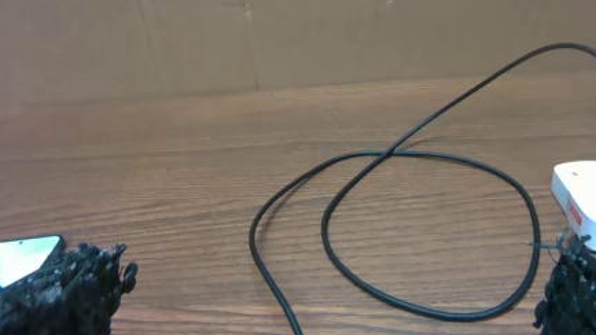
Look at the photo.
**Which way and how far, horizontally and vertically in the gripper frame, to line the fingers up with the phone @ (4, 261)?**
left: 27.8 centimeters, then down: 19.8 centimeters

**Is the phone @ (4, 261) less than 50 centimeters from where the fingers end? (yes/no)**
yes

